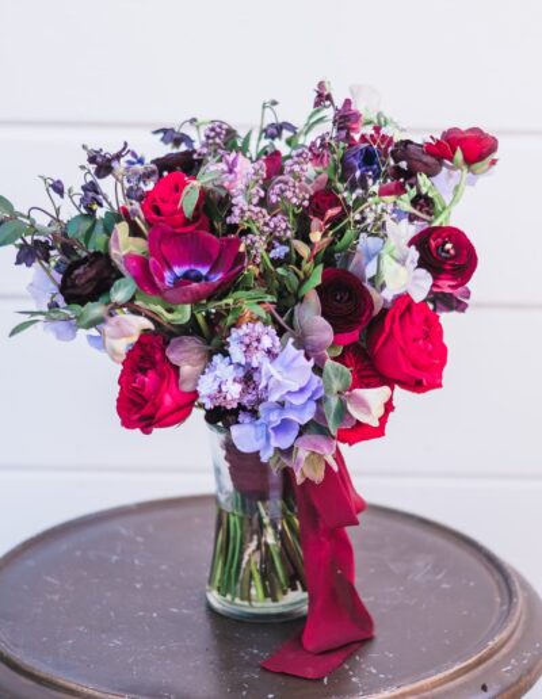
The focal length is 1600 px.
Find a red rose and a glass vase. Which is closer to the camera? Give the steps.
Red rose: at (363, 382), depth: about 126.6 cm
Glass vase: at (254, 539), depth: about 140.3 cm
Comparison: 126.6 < 140.3
Answer: red rose
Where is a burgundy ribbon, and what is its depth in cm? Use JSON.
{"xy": [327, 580], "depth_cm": 137.4}
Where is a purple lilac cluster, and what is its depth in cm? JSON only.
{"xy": [240, 369], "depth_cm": 123.4}
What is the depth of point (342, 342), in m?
1.240
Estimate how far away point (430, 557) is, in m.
1.584
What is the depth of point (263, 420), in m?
1.243
